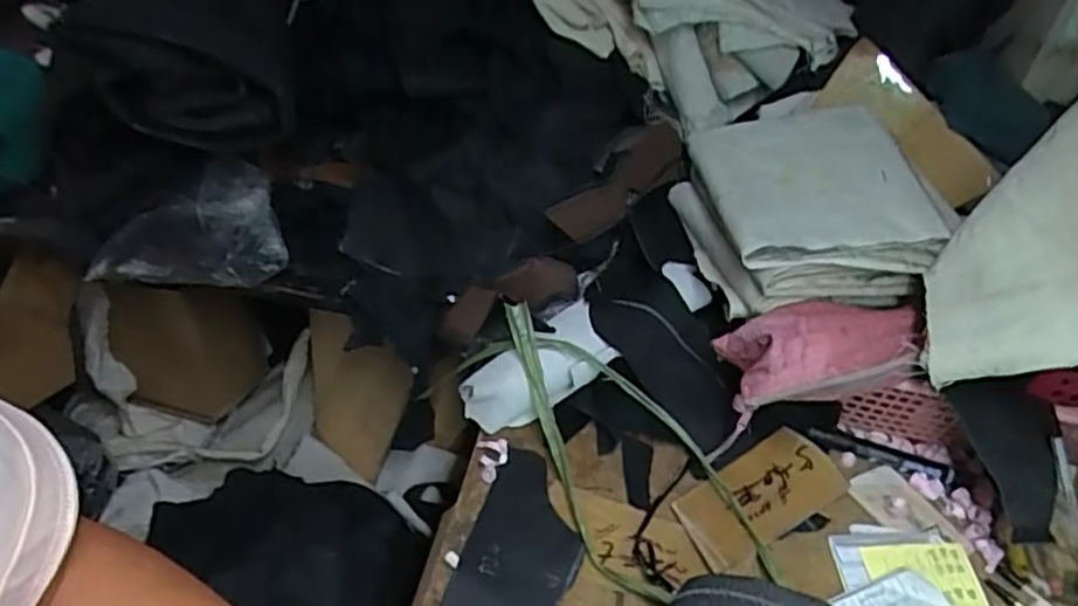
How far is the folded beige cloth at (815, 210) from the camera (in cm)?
67.5
